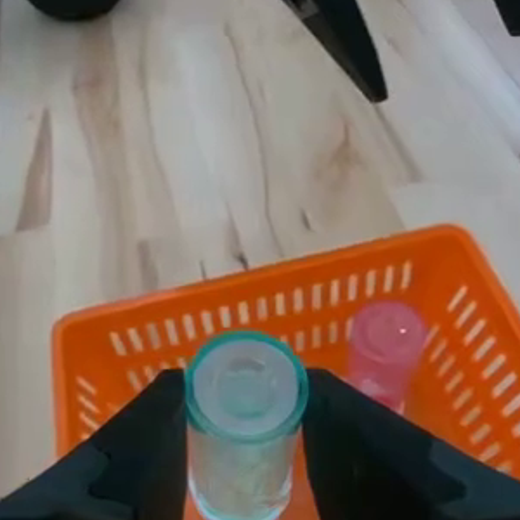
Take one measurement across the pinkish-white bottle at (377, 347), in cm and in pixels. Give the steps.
Real size: about 2.2 cm
Edge pixels: (349, 337), (418, 363)
Size in the image = sqrt((418 - 349)^2 + (363 - 337)^2) = 74 px
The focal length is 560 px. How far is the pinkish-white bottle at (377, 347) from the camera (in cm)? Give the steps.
Depth = focal length * real size / size in the image = 560 * 2.2 / 74 = 16.6 cm
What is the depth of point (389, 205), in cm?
28.1
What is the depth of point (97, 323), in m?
0.201
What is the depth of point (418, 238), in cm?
19.8
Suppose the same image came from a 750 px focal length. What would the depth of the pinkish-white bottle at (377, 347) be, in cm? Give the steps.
Depth = focal length * real size / size in the image = 750 * 2.2 / 74 = 22.3 cm
